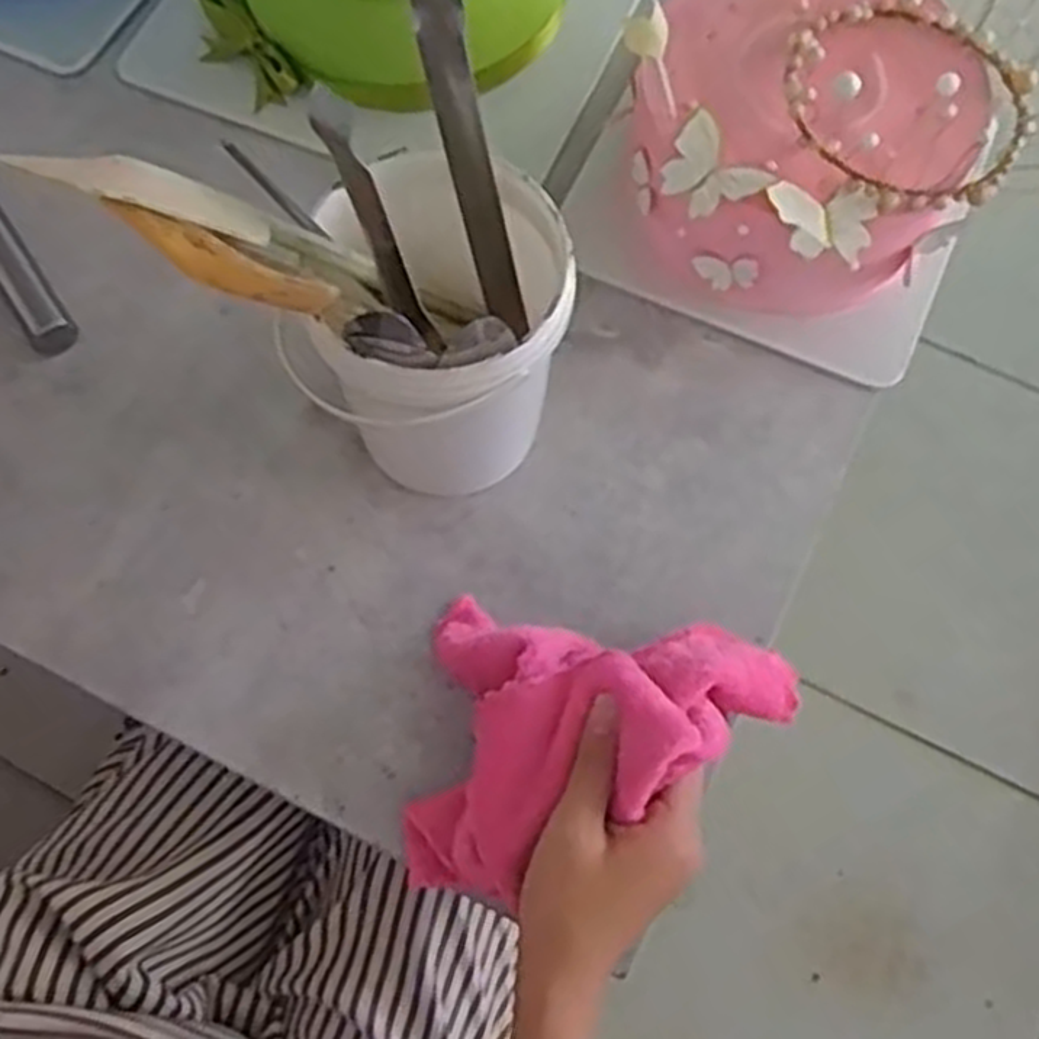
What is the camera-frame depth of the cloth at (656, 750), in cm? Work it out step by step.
Opposite edges: (441, 666), (792, 668)
Actual span across the view ≈ 15.1 cm
Apparent span = √((792 − 441)² + (668 − 666)²) = 351 px
Focal length ≈ 1070 px
Distance from the camera = focal length × actual span / apparent span = 1070 × 15.1 / 351 = 46.0 cm
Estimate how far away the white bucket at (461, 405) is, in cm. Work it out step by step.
Opposite edges: (428, 151), (428, 495)
Actual span across the view ≈ 15.9 cm
Apparent span = 495 − 151 = 344 px
Distance from the camera = focal length × actual span / apparent span = 1070 × 15.9 / 344 = 49.5 cm
